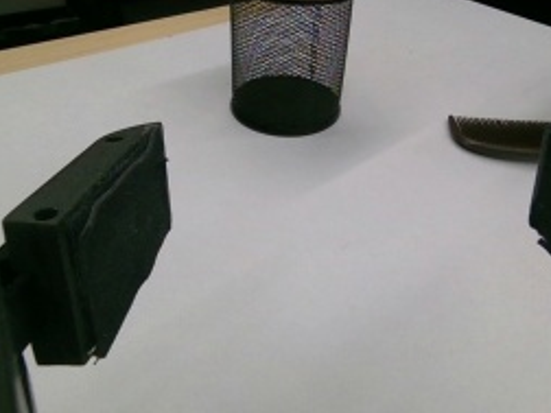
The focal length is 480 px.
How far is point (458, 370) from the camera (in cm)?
20.0
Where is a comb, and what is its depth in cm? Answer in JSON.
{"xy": [501, 136], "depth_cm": 33.7}
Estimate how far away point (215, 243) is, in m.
0.25
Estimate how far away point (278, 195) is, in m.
0.28
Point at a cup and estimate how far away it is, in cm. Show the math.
Pixel: (287, 42)
Edge pixels: (232, 46), (346, 46)
Size in the image = 346 - 232 = 114 px
Real size ≈ 7.5 cm
Distance from the camera = focal length × real size / size in the image = 480 × 7.5 / 114 = 31.6 cm
